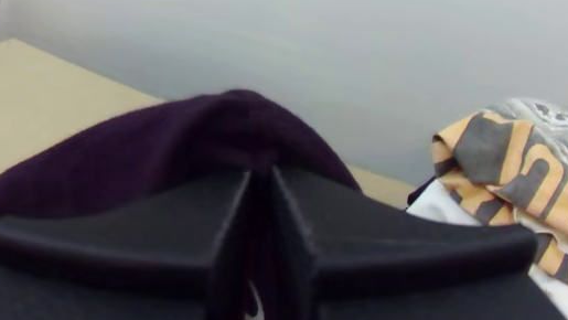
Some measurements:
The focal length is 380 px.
Who's farther from the camera here, the spot at (173, 16) or the spot at (559, 95)? Tell me briefly.
Answer:
The spot at (173, 16), by depth.
Tell me how far into the scene the spot at (19, 6) sits, measured from the camera. Tell me briefly.
Answer:
Somewhere near 84 cm.
I want to know how far the spot at (448, 136) is from the spot at (19, 6). Tell me briefly.
Answer:
Around 114 cm.
